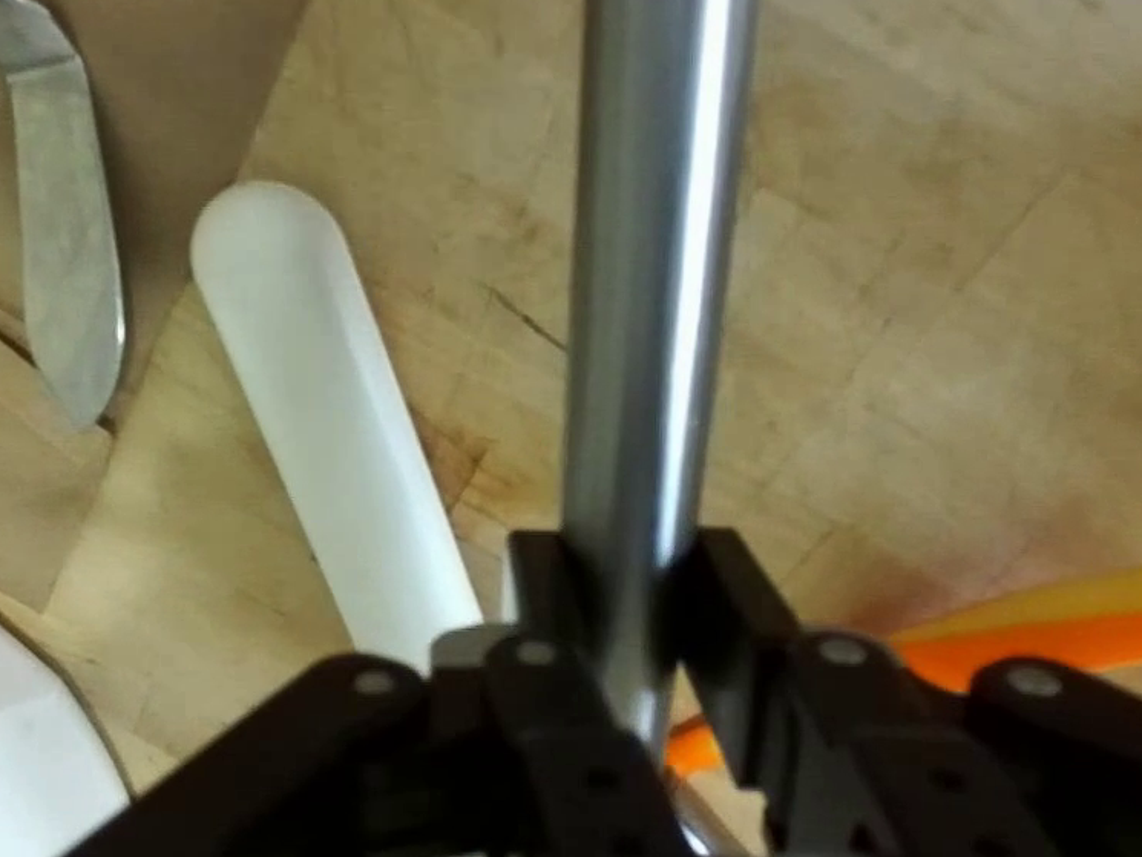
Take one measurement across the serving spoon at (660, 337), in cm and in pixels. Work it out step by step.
Real size ≈ 1.9 cm
Endpoints: (571, 333), (720, 340)
Size in pixels = √((720 - 571)² + (340 - 333)²) = 149 px
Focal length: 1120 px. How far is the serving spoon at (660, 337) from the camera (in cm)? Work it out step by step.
Distance from the camera = focal length × real size / size in pixels = 1120 × 1.9 / 149 = 14.3 cm
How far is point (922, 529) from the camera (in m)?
0.200
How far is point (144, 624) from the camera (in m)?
0.280
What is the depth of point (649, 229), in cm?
13.4
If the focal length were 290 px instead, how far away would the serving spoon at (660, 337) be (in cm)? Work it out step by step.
Distance from the camera = focal length × real size / size in pixels = 290 × 1.9 / 149 = 3.7 cm
